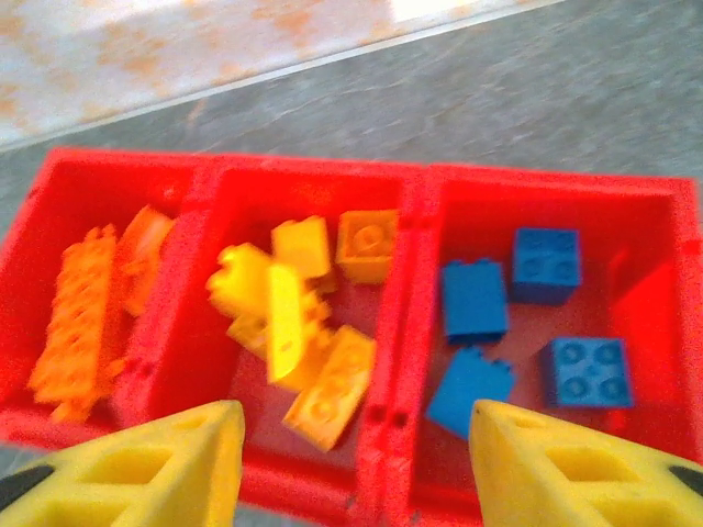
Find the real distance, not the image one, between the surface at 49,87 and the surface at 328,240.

314 millimetres.

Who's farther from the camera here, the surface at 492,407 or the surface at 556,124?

The surface at 556,124.

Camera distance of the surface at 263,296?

239 millimetres.

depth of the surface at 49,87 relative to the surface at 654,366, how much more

198 millimetres.

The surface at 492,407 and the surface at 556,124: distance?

276 millimetres.

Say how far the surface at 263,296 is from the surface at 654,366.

192 millimetres.

